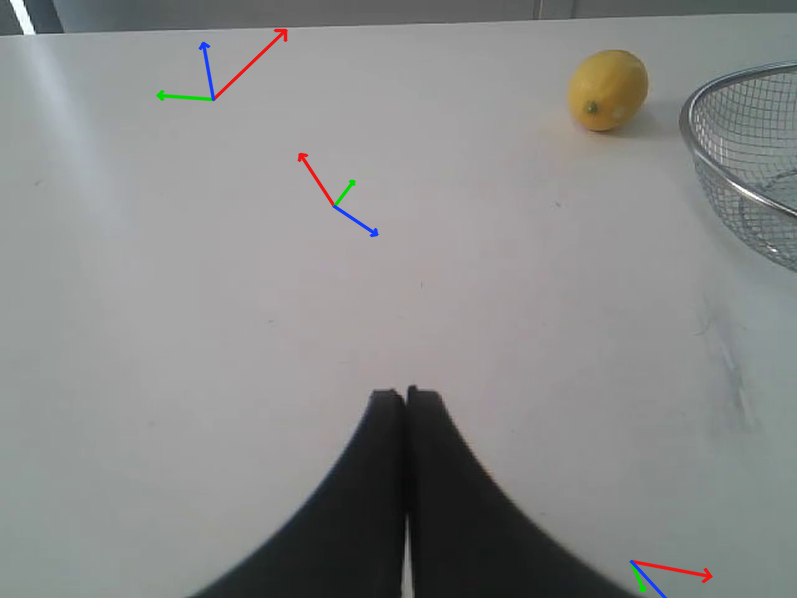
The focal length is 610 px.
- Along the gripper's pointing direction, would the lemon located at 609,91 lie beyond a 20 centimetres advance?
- Yes.
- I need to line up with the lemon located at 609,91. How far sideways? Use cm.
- Right 15.6 centimetres.
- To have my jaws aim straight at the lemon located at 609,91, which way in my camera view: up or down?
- Up.
